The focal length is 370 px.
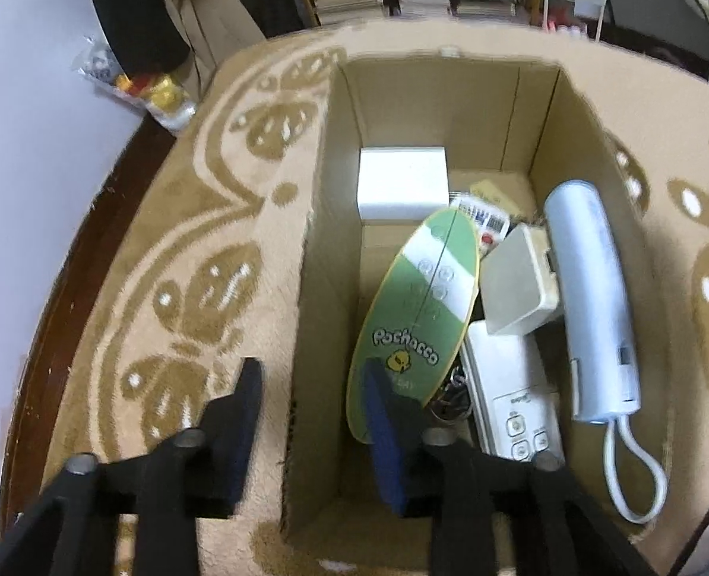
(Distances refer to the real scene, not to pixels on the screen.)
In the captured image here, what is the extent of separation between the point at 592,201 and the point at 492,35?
1.132 ft

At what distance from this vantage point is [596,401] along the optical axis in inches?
4.60

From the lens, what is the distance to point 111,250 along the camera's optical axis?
3.233ft

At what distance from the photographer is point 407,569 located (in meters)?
0.093

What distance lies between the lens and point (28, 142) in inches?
24.85

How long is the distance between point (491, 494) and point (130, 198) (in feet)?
4.169

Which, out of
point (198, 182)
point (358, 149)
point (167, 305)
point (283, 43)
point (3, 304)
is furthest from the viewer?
point (3, 304)

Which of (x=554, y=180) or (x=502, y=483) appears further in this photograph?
(x=554, y=180)

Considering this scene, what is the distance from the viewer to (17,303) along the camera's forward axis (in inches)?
27.28

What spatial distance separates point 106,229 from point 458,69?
1142mm

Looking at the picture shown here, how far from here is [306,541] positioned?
4.32 inches

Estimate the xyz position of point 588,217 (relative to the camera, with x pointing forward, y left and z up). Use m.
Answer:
(0.144, -0.111, 0.031)

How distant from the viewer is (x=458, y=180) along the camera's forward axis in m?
0.266

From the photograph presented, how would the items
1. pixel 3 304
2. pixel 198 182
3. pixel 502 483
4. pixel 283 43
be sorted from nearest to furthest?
pixel 502 483 < pixel 198 182 < pixel 283 43 < pixel 3 304

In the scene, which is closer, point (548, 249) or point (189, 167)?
point (548, 249)

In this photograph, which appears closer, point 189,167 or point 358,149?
point 358,149

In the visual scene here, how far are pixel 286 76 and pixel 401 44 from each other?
5.81 inches

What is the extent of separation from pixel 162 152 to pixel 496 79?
1.235 m

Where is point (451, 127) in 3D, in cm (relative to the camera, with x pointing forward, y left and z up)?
(23.1, -7.0, 11.0)

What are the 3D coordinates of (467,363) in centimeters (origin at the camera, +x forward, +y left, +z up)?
(19.3, -6.3, -4.1)

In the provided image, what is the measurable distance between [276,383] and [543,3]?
45.19 inches

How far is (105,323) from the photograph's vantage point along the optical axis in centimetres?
29.7

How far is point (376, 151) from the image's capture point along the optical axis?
0.831 feet
